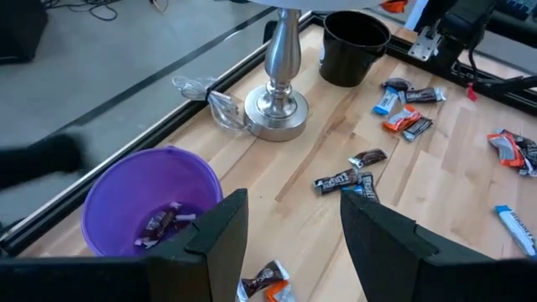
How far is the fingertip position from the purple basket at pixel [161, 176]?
31.1 centimeters

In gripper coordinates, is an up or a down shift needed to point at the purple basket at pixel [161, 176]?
down

